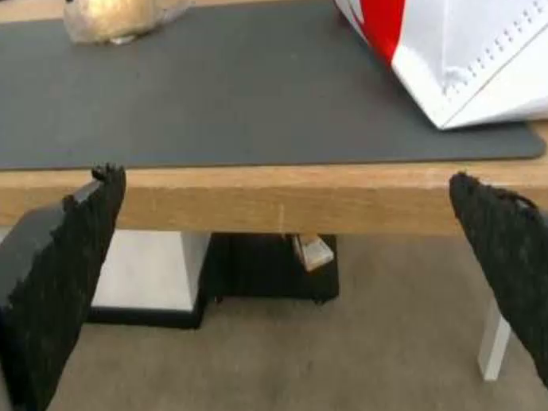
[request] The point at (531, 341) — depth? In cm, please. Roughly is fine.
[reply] roughly 10 cm
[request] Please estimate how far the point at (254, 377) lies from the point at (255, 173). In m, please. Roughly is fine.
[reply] roughly 0.95 m
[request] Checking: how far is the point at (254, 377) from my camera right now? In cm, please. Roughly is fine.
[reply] roughly 109 cm
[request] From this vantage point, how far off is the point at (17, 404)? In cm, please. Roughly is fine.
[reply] roughly 7 cm
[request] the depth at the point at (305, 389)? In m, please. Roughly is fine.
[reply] roughly 1.06 m
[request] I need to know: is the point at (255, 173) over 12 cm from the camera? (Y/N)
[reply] Y
